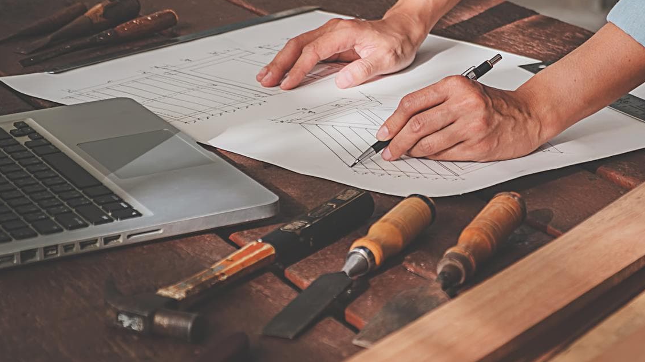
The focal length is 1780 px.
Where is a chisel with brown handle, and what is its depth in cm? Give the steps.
Pixel: (355, 264)
Opposite edges: (266, 334), (429, 200)
Span in pixels = √((429 - 266)² + (334 - 200)²) = 211 px
Actual span ≈ 15.8 cm
Distance = focal length · actual span / span in pixels = 1780 · 15.8 / 211 = 133.3 cm
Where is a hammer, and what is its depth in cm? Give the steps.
Pixel: (234, 268)
Opposite edges: (118, 327), (371, 198)
Span in pixels = √((371 - 118)² + (327 - 198)²) = 284 px
Actual span ≈ 21.3 cm
Distance = focal length · actual span / span in pixels = 1780 · 21.3 / 284 = 133.5 cm
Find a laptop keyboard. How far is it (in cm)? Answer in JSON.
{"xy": [20, 183], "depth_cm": 144.7}
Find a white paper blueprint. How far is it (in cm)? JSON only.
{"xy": [331, 110], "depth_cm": 167.4}
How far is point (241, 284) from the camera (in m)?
1.34
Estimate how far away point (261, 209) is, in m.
1.43
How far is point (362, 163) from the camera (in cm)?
153.9
